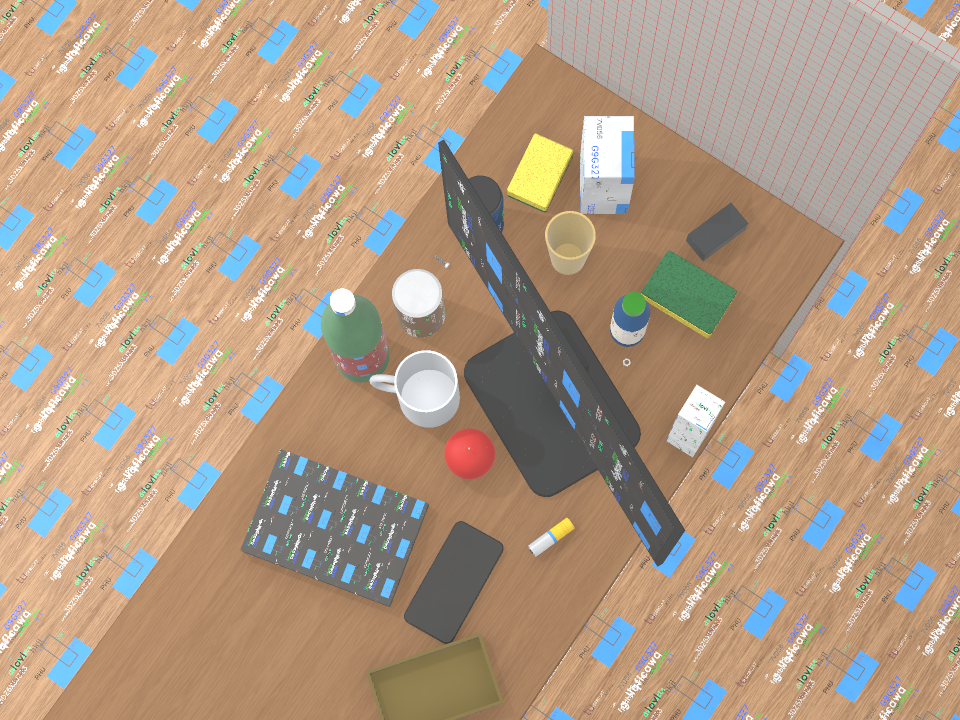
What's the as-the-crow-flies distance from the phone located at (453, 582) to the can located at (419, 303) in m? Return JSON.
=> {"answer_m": 0.37}
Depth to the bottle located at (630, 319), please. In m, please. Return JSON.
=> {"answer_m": 2.44}
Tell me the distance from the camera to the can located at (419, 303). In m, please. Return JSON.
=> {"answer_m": 2.45}
